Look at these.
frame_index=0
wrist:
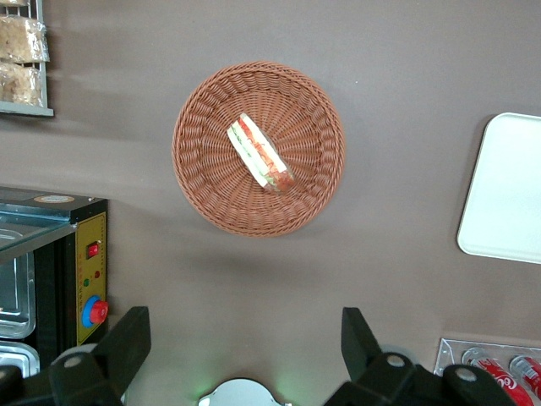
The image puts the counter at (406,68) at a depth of 57.2 cm.
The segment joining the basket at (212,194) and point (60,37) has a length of 38.4 cm.
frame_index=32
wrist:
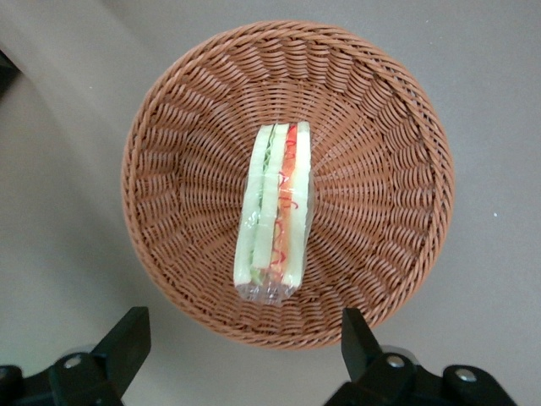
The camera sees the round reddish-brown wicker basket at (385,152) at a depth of 30.9 cm.
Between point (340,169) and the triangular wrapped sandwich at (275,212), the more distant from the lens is point (340,169).
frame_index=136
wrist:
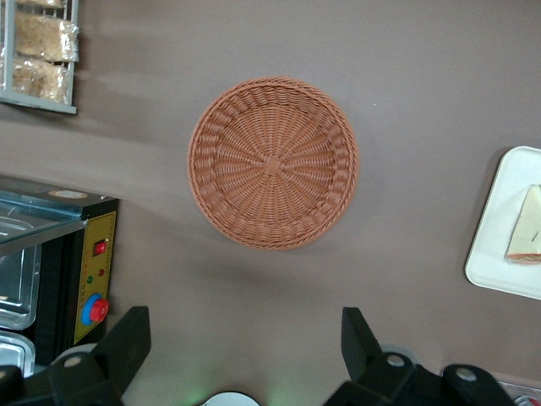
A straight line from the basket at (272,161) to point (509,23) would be 46.2 cm long.
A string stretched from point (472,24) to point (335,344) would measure 63.7 cm.
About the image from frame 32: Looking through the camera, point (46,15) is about 33.3 cm away.
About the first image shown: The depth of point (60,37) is 57.6 cm.
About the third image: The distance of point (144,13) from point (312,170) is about 41.3 cm.
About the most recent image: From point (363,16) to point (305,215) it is 36.1 cm.
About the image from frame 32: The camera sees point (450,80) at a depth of 30.1 cm.
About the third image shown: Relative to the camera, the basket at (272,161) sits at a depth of 59.9 cm.
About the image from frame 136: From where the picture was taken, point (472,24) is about 55.6 cm away.
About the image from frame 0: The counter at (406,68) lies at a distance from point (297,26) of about 20.4 cm.
